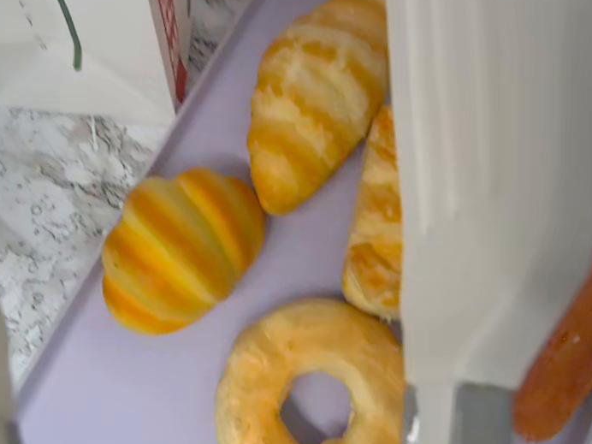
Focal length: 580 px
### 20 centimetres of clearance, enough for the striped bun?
yep

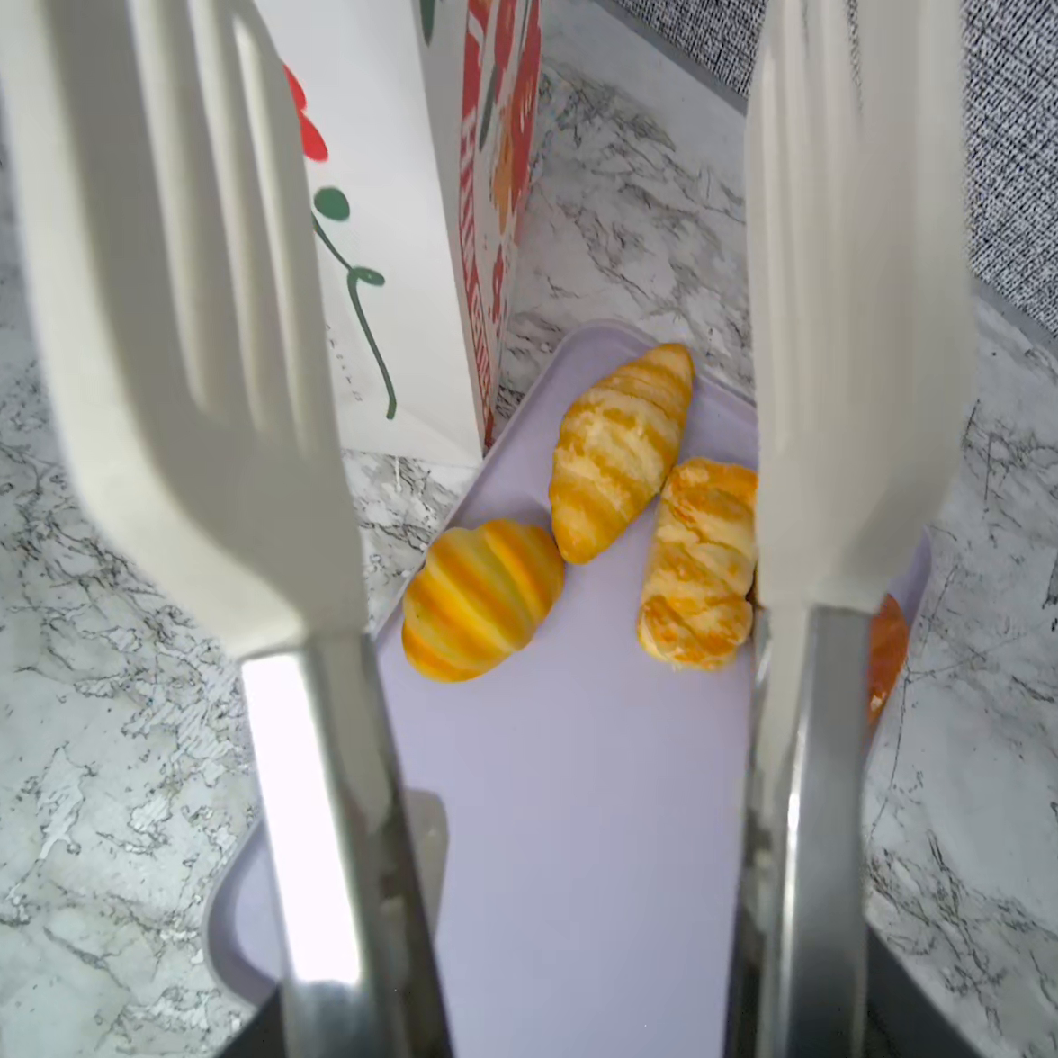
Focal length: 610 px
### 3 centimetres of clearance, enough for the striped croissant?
nope

